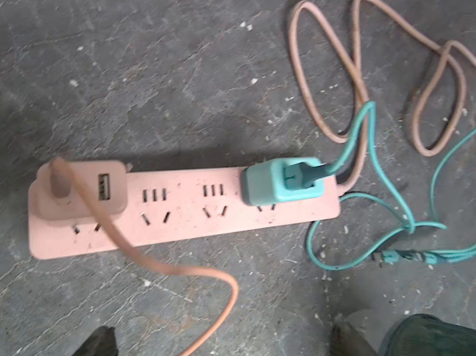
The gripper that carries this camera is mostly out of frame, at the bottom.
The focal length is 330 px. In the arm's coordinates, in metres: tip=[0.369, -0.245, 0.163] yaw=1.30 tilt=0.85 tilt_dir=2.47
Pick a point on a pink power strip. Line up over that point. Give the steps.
Pink power strip: at (189, 204)
Spot straight below the gripper: (137, 301)
Offset right in the image ≈ 0.025 m
Offset up in the image ≈ 0.059 m
Image right, in the arm's axes = (cos(yaw), sin(yaw)) = (cos(1.30), sin(1.30)) = (0.267, 0.964)
Image up, in the arm's axes = (-sin(yaw), cos(yaw)) = (-0.964, 0.267)
Move = offset right × image right + offset up × image up = 0.025 × (0.267, 0.964) + 0.059 × (-0.964, 0.267) = (-0.050, 0.040) m
Target = tip + move = (0.369, -0.245) + (-0.050, 0.040) = (0.319, -0.205) m
Distance to move = √((-0.050)² + 0.040²) = 0.064 m
Already lined up (within 0.02 m)? 0.064 ≥ 0.02, so no
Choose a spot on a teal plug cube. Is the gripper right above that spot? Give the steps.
Teal plug cube: at (264, 185)
Spot straight below the gripper: (137, 301)
Offset right in the image ≈ 0.063 m
Offset up in the image ≈ 0.067 m
Image right, in the arm's axes = (cos(yaw), sin(yaw)) = (cos(1.30), sin(1.30)) = (0.267, 0.964)
Image up, in the arm's axes = (-sin(yaw), cos(yaw)) = (-0.964, 0.267)
Move = offset right × image right + offset up × image up = 0.063 × (0.267, 0.964) + 0.067 × (-0.964, 0.267) = (-0.048, 0.079) m
Target = tip + move = (0.369, -0.245) + (-0.048, 0.079) = (0.321, -0.166) m
Distance to move = √((-0.048)² + 0.079²) = 0.092 m
Lined up (within 0.02 m)? 0.092 ≥ 0.02, so no
